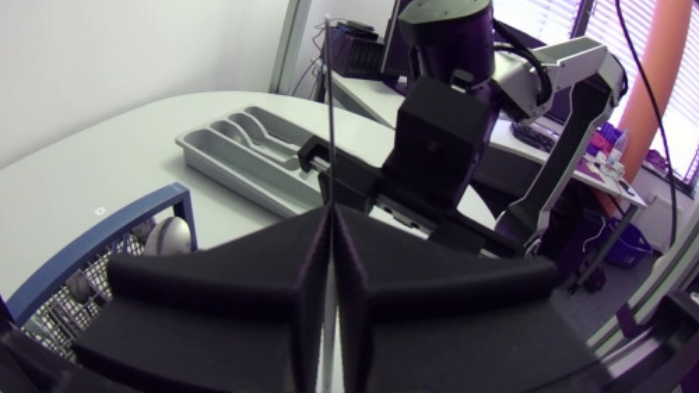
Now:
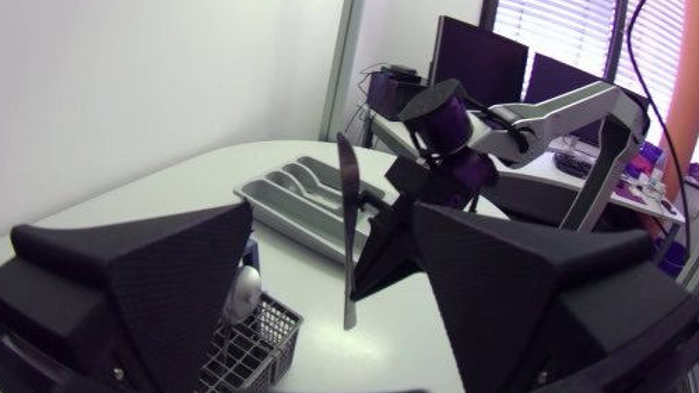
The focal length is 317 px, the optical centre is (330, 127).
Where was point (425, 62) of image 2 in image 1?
[383, 19]
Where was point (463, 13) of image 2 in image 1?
out of view
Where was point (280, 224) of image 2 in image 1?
[223, 176]
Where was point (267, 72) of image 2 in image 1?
[218, 19]
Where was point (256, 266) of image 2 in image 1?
[188, 218]
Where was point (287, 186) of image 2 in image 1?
[233, 137]
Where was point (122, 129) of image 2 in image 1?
[62, 77]
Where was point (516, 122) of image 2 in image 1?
moved
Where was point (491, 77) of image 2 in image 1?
hidden
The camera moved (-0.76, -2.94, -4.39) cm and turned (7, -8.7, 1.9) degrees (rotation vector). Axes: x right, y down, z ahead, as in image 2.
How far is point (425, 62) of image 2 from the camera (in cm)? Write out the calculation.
In image 1: (383, 19)
Lens distortion: small
With the camera's turn undone = (383, 19) rotated by (-7, 8.7, -1.9) degrees = (428, 55)
Disparity in y = 55 - 62 = -7 px, too small to triangulate
Depth ≈ 216.0 cm
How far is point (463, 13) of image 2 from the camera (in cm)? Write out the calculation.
In image 1: out of view, so can't triangulate
Depth ≈ 198.7 cm
